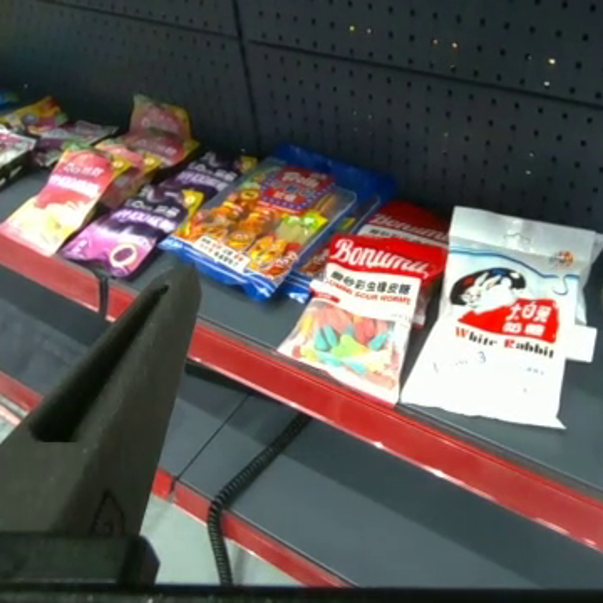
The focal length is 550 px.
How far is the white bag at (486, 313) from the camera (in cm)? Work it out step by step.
Physical size: about 12.1 cm
Opposite edges: (440, 303), (573, 334)
Size in the image = sqrt((573 - 440)^2 + (334 - 303)^2) = 137 px
Distance from the camera = focal length * physical size / size in the image = 550 * 12.1 / 137 = 48.6 cm
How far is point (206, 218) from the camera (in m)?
0.637
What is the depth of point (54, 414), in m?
0.084
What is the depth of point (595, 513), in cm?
43.2
